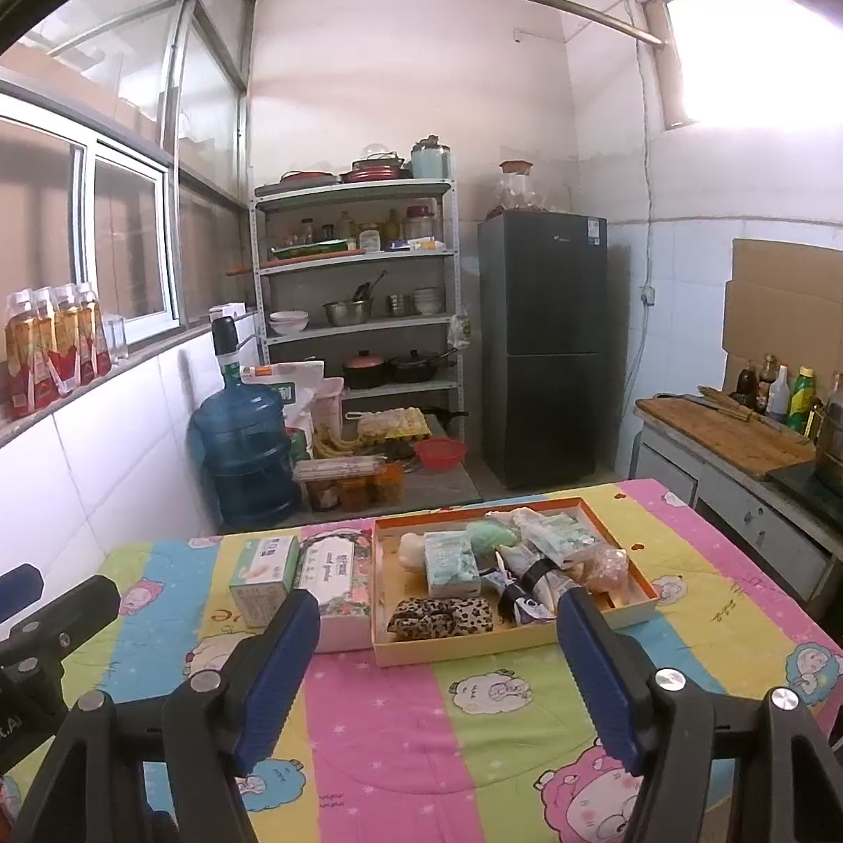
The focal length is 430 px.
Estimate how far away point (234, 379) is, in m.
1.056
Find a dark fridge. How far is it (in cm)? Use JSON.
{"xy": [547, 356], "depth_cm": 204.4}
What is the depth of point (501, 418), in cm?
223.7
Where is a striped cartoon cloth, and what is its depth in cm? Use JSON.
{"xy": [419, 745], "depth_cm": 30.9}
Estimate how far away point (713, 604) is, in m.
0.418
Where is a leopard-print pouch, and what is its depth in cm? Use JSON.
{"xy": [443, 617], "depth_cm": 41.2}
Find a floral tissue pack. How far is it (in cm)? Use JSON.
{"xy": [335, 585], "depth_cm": 41.6}
